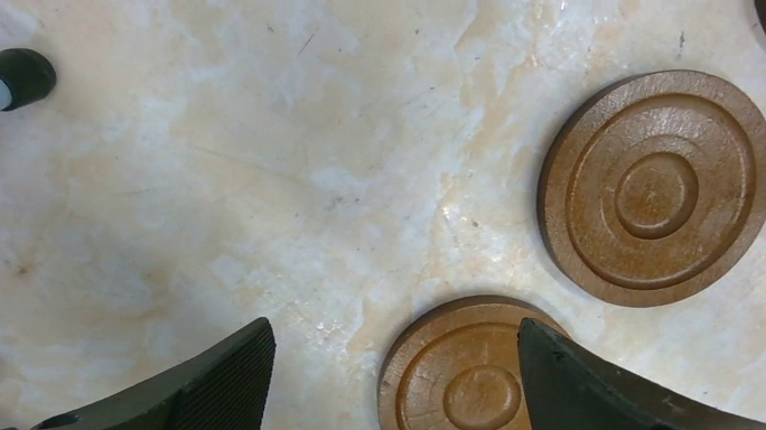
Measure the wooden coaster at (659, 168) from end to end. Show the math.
Actual size ≈ 10.9 cm
Edges: (568, 275), (746, 97)
Size in the image = √((746 − 568)² + (275 − 97)²) = 252 px
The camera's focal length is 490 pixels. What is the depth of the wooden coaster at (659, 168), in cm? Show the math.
Distance from the camera = focal length × actual size / size in the image = 490 × 10.9 / 252 = 21.2 cm
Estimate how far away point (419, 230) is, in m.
0.231
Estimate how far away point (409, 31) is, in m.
0.206
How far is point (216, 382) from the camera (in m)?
0.100
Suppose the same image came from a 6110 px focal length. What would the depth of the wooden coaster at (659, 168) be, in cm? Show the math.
Distance from the camera = focal length × actual size / size in the image = 6110 × 10.9 / 252 = 264.3 cm
